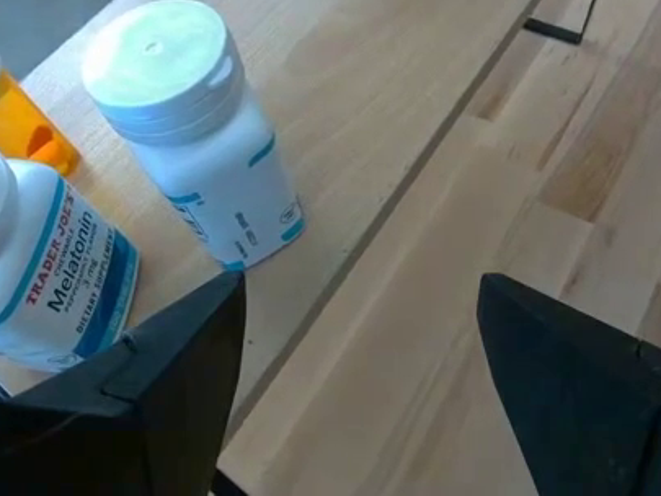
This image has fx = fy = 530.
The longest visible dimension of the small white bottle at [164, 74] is 9 cm.
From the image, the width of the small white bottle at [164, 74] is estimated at 4 cm.
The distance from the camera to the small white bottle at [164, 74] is 13 cm.
